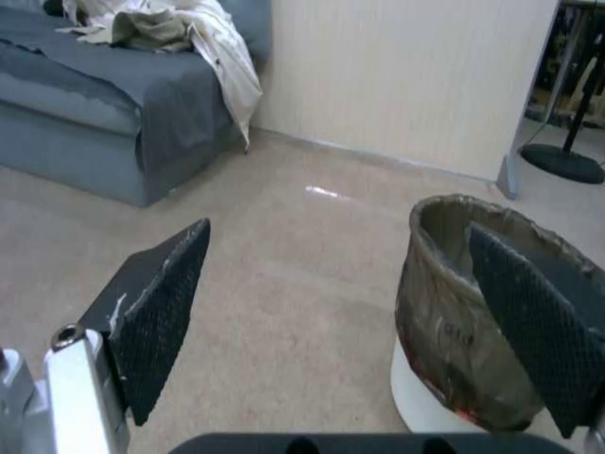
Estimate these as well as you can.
1. What's the 3D distance the spot at (440, 222) to the spot at (224, 19)? Tell me briefly.
Best guess: 1014 millimeters.
2. distance camera the spot at (474, 370)
Tell me briefly.
About 397 millimeters from the camera.
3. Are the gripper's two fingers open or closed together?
The gripper's fingers are open, with a wide gap between them.
4. Measure how far the trash can near (466, 316) and the spot at (121, 188) are from each other. Tell me briefly.
Around 883 millimeters, point to point.
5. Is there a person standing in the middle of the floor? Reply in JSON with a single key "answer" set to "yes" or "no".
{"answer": "no"}
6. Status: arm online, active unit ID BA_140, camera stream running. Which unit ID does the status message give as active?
BA_140
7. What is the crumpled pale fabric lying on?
It is lying on the grey sofa or bed-like piece of furniture.
